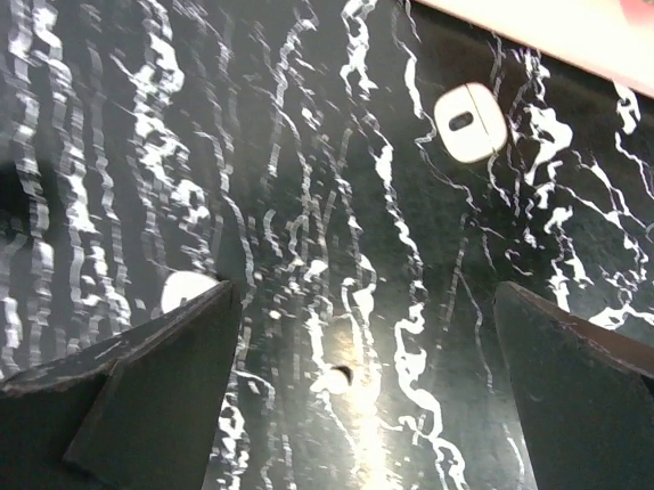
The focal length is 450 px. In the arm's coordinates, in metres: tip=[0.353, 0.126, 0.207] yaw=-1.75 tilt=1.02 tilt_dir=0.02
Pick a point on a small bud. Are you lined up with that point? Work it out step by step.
Small bud: pixel (333, 380)
Spot straight below the gripper: (448, 287)
Offset right in the image ≈ -0.091 m
Offset up in the image ≈ -0.072 m
Image right, in the arm's axes = (cos(yaw), sin(yaw)) = (cos(-1.75), sin(-1.75)) = (-0.178, -0.984)
Image up, in the arm's axes = (-sin(yaw), cos(yaw)) = (0.984, -0.178)
Move = offset right × image right + offset up × image up = -0.091 × (-0.178, -0.984) + (-0.072) × (0.984, -0.178) = (-0.055, 0.102) m
Goal = tip + move = (0.353, 0.126) + (-0.055, 0.102) = (0.298, 0.228) m
Length of the move = √((-0.055)² + 0.102²) = 0.116 m
Lined up (within 0.02 m)? 0.116 ≥ 0.02, so no
